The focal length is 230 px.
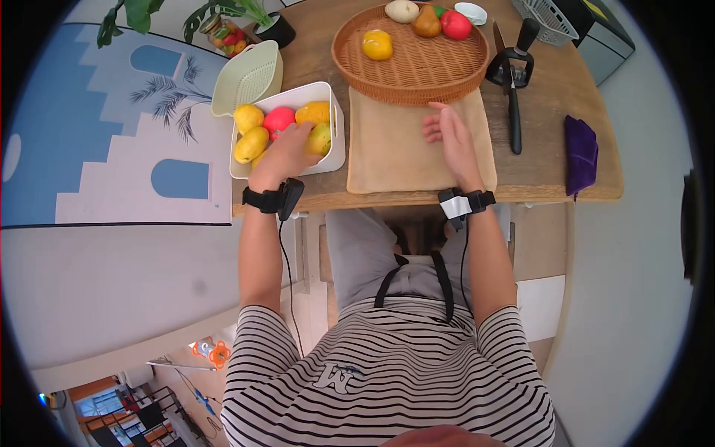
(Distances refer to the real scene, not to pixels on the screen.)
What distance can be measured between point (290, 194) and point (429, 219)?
0.827 meters

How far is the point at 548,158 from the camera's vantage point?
0.340 m

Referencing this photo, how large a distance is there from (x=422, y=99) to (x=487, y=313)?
0.390 meters

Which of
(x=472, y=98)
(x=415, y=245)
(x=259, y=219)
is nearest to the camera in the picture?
(x=259, y=219)

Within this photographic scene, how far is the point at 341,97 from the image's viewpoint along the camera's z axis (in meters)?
0.464

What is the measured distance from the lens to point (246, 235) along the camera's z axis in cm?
32.9

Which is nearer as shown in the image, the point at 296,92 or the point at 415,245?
the point at 296,92

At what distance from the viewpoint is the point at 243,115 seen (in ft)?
1.332

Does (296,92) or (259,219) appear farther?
(296,92)

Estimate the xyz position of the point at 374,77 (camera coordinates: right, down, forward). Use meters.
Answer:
(0.052, -0.314, 0.409)

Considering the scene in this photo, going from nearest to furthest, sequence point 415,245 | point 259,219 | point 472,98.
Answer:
point 259,219 → point 472,98 → point 415,245

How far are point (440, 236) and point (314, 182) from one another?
72.7 centimetres

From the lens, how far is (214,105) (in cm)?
49.4

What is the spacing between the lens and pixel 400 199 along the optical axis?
0.436 meters

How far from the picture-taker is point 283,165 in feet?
1.049

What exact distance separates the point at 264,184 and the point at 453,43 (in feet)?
1.713

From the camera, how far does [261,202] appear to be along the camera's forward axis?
1.023ft

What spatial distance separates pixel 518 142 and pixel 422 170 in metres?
0.221

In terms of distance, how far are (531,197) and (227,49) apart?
84.7 centimetres

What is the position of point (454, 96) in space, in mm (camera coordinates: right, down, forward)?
(198, -247, 352)

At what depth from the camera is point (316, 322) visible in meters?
1.231

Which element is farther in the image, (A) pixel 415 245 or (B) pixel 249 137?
(A) pixel 415 245

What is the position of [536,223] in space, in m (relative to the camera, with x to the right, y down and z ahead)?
(1.022, -0.019, 0.946)
